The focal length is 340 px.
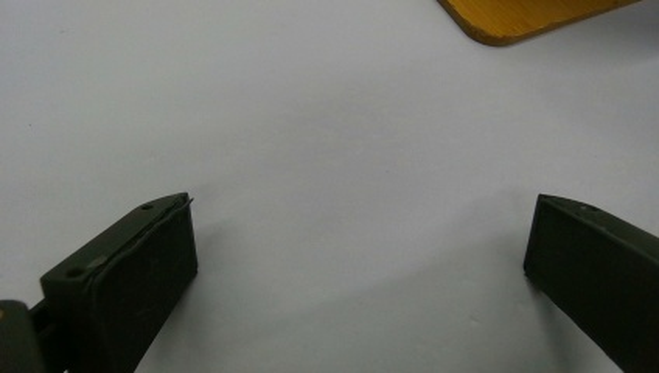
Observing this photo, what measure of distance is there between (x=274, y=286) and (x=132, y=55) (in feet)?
0.35

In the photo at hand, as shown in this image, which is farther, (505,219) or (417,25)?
(417,25)

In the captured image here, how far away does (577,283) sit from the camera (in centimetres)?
7.0

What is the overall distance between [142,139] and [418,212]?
0.311 feet

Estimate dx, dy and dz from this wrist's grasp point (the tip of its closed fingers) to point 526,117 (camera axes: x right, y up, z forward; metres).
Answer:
(0.060, 0.032, 0.005)

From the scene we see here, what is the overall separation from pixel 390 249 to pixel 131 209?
0.08 meters

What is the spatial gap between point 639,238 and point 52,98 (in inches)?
6.83

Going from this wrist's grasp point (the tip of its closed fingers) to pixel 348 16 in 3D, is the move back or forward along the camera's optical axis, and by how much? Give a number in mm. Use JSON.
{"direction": "forward", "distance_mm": 27}

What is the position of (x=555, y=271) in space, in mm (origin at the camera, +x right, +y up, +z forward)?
(51, -19, 75)

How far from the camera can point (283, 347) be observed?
8.7 centimetres

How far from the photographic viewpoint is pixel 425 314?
9.0 centimetres

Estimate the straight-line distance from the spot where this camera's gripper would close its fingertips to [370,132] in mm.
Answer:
26

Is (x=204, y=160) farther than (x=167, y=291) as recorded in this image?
Yes

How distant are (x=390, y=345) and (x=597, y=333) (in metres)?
0.04

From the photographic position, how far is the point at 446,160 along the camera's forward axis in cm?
11.1

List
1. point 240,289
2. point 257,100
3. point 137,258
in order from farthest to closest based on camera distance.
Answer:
point 257,100 → point 240,289 → point 137,258

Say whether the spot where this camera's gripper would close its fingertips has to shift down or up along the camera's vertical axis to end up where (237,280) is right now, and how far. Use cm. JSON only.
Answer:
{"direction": "down", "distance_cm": 1.9}

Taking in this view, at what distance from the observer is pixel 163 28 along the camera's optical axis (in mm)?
138

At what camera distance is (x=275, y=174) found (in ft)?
0.36

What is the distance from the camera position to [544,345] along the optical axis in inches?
3.42

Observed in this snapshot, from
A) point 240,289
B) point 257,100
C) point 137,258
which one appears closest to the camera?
point 137,258

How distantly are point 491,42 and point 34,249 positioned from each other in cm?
17.1

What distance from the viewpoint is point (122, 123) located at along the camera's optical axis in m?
0.12

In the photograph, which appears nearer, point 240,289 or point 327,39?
point 240,289

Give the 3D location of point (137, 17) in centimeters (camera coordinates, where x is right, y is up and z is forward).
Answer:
(-8.1, 7.1, 14.1)

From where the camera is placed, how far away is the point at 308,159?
0.11 m

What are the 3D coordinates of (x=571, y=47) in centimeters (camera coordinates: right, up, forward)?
(9.6, 5.6, 13.3)
